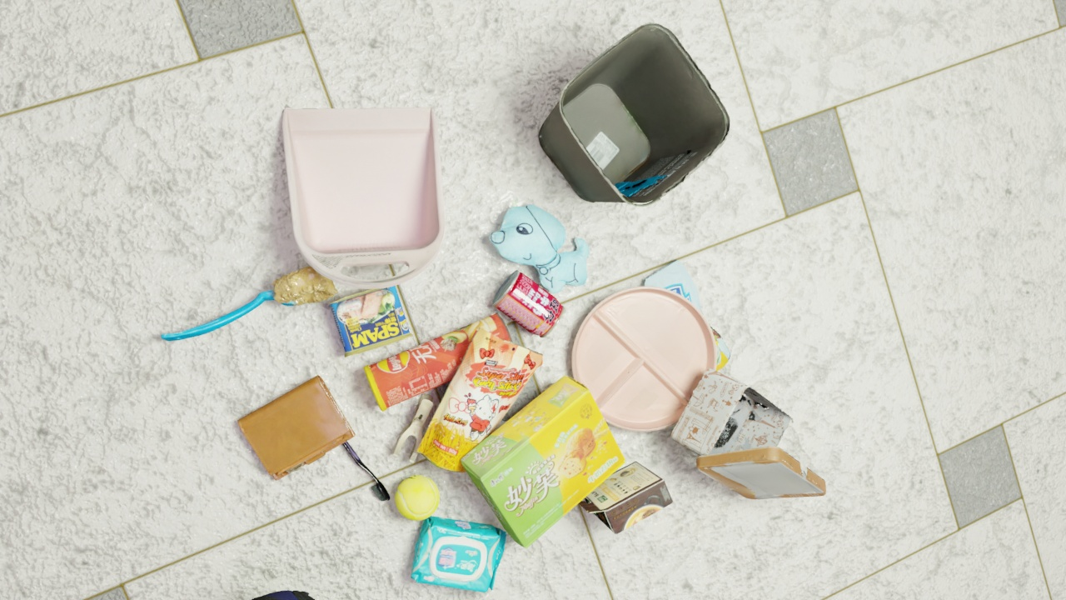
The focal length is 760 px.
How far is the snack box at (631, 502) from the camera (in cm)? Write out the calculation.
Edge pixels: (594, 515), (661, 477)
Real size across the view ≈ 11.8 cm
Size in the image = sqrt((661 - 594)^2 + (515 - 477)^2) = 77 px
Depth = focal length * real size / size in the image = 760 * 11.8 / 77 = 116.5 cm
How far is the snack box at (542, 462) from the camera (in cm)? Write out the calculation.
Edge pixels: (489, 505), (602, 415)
Real size across the view ≈ 21.4 cm
Size in the image = sqrt((602 - 489)^2 + (505 - 415)^2) = 144 px
Depth = focal length * real size / size in the image = 760 * 21.4 / 144 = 112.9 cm
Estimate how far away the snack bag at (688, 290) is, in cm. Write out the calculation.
Edge pixels: (650, 274), (728, 362)
Real size across the view ≈ 19.0 cm
Size in the image = sqrt((728 - 650)^2 + (362 - 274)^2) = 118 px
Depth = focal length * real size / size in the image = 760 * 19.0 / 118 = 122.4 cm
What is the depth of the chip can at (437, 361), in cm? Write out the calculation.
Edge pixels: (371, 390), (509, 332)
Real size across the view ≈ 21.9 cm
Size in the image = sqrt((509 - 371)^2 + (390 - 332)^2) = 150 px
Depth = focal length * real size / size in the image = 760 * 21.9 / 150 = 111.0 cm
